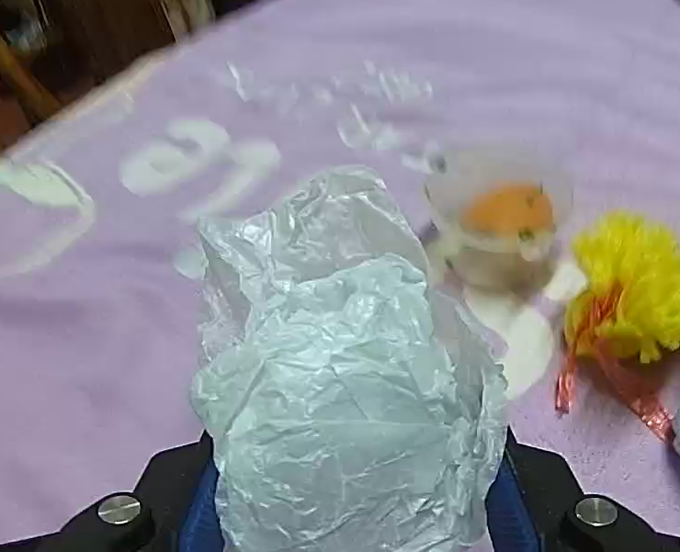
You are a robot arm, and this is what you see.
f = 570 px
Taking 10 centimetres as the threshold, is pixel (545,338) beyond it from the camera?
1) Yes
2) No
1
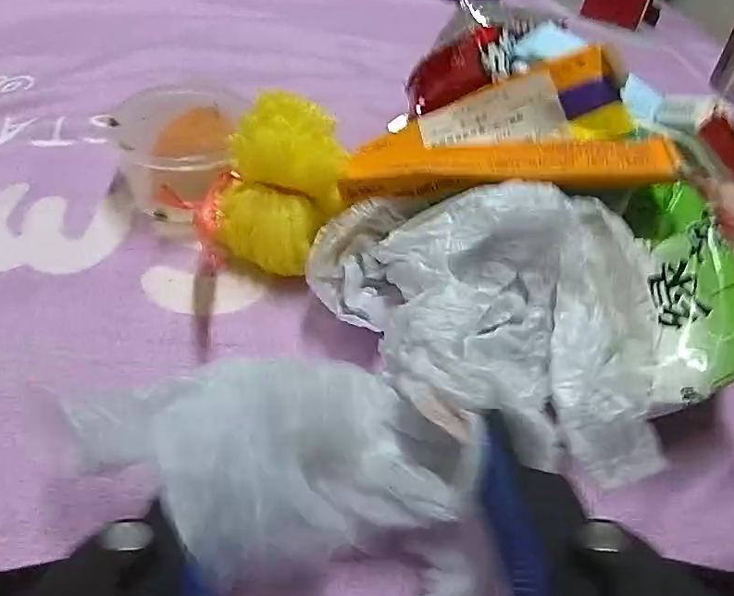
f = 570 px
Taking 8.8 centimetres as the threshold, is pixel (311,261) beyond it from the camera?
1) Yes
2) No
1
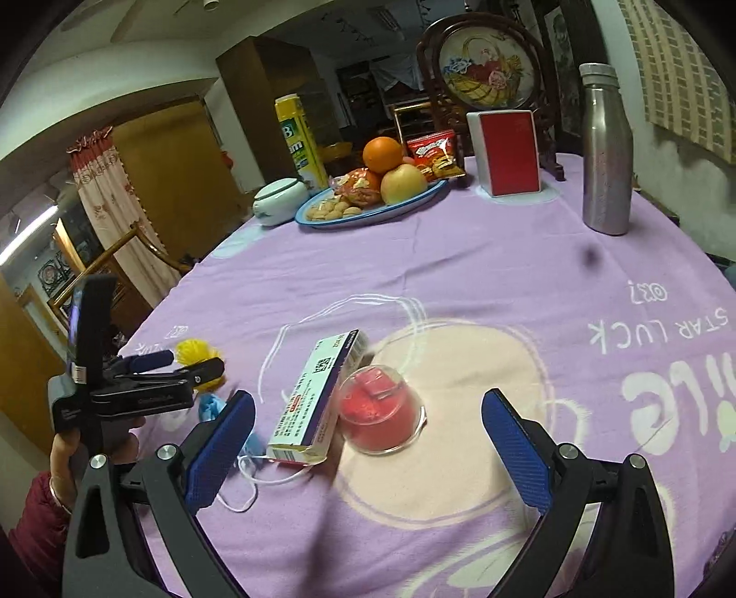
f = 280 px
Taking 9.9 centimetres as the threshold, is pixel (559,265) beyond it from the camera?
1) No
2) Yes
2
